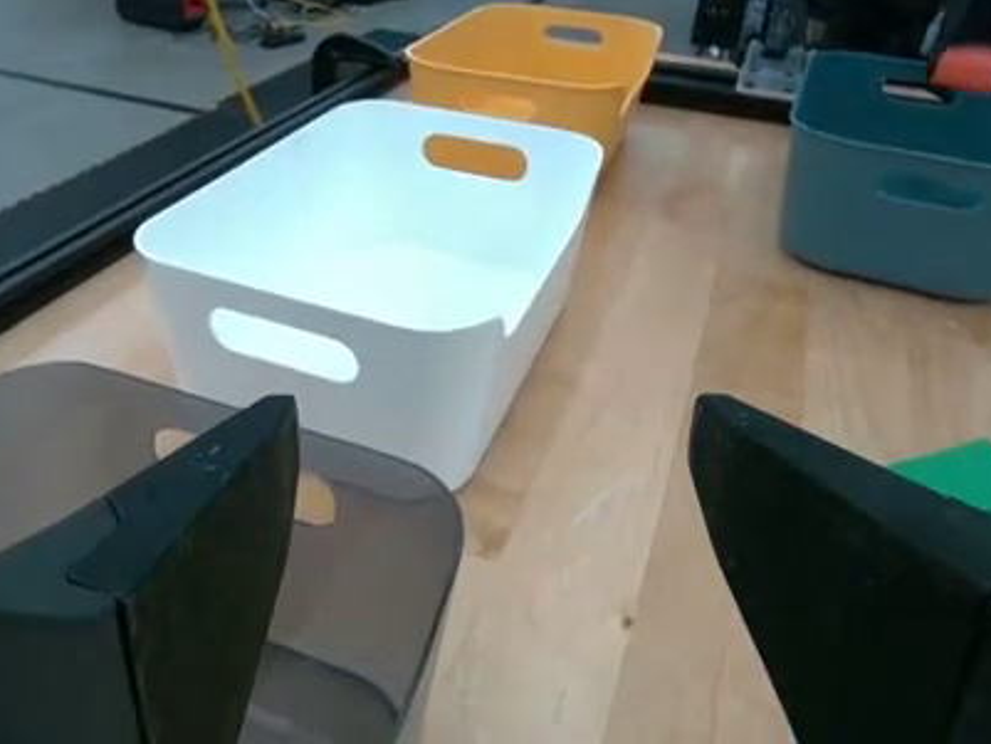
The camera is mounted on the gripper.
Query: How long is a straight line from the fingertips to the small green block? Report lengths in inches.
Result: 10.0 inches
